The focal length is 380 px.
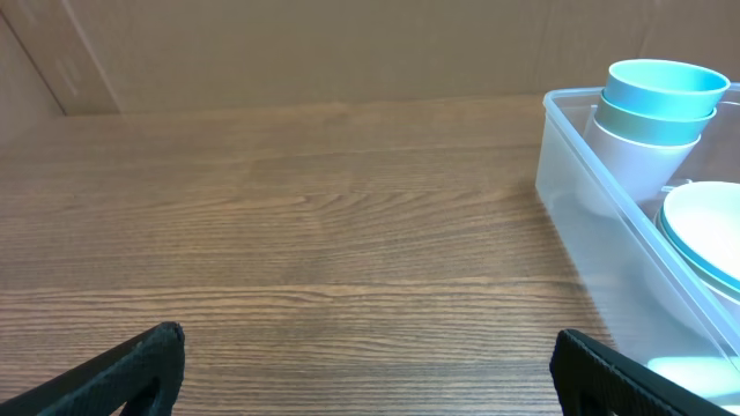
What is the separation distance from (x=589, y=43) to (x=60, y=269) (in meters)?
0.696

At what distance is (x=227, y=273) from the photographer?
1.062 feet

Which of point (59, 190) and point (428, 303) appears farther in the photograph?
point (59, 190)

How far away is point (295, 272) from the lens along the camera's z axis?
0.320m

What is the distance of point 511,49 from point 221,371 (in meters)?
0.545

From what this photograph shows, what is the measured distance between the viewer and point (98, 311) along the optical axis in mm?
299

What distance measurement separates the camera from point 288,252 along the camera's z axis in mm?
339

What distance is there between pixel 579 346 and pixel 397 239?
0.855ft

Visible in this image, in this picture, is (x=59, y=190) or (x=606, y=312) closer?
(x=606, y=312)

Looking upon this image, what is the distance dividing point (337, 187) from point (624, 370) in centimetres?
35.9

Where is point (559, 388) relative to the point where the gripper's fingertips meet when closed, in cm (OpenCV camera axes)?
(4.8, 1.1, -0.2)

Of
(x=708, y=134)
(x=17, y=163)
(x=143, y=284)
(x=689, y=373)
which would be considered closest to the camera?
(x=689, y=373)

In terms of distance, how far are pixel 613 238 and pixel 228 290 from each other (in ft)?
0.937

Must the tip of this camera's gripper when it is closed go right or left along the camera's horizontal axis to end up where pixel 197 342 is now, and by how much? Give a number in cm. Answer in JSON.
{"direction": "left", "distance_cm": 12.5}

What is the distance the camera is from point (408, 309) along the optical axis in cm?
28.4

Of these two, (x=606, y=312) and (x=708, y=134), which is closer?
(x=606, y=312)

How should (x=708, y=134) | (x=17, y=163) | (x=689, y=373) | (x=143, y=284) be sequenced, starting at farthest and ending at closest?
(x=17, y=163)
(x=708, y=134)
(x=143, y=284)
(x=689, y=373)

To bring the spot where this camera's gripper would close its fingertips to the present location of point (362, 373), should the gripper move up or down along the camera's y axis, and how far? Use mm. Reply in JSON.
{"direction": "down", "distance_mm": 75}

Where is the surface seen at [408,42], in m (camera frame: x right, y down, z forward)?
(0.054, -0.242, 0.541)

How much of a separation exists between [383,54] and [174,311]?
438 mm

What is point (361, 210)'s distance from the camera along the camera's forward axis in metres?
0.379

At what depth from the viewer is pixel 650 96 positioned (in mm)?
262

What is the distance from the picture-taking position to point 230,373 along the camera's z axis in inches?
9.89

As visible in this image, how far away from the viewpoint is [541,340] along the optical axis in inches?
10.13

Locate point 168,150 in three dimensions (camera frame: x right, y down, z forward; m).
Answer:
(-0.276, -0.080, 0.508)

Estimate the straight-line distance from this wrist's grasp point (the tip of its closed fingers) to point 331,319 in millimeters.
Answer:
194

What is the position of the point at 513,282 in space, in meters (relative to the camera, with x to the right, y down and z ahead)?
(0.114, 0.058, 0.298)
